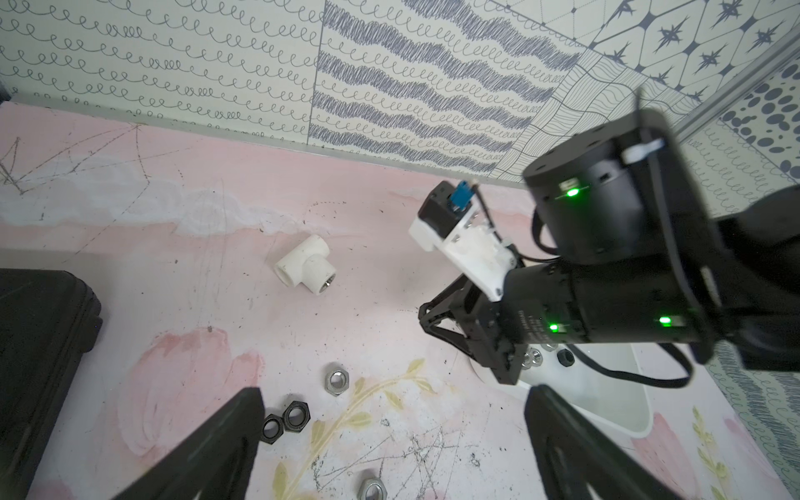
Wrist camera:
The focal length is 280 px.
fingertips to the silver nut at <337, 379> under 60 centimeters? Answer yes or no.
Yes.

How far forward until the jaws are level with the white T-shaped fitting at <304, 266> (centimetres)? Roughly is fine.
Around 22 centimeters forward.

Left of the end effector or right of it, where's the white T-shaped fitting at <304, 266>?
I'd say left.

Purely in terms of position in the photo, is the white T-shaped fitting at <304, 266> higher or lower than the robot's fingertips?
In the photo, the white T-shaped fitting at <304, 266> appears higher than the robot's fingertips.

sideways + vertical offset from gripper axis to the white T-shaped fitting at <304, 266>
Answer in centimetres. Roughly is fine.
It's 11 centimeters left and 8 centimeters down in the gripper's frame.

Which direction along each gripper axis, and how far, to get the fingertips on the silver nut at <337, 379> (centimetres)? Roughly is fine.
The hand-frame displacement from the fingertips to the silver nut at <337, 379> is 6 centimeters left, 17 centimeters down and 14 centimeters forward.

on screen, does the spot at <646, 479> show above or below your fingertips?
The spot at <646, 479> appears below the fingertips in the frame.

